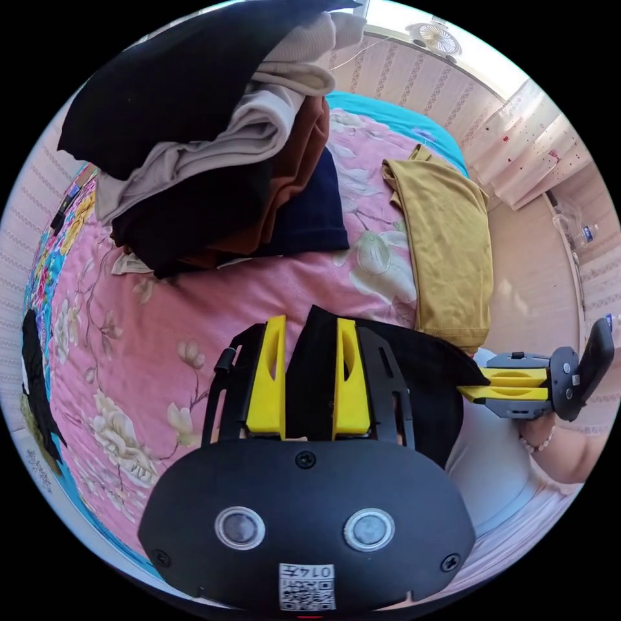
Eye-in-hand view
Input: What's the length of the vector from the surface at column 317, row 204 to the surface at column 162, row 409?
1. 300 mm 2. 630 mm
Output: 1
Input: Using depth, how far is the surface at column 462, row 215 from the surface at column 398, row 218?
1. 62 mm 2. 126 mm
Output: 2
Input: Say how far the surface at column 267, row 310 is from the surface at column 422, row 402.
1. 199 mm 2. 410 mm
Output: 1
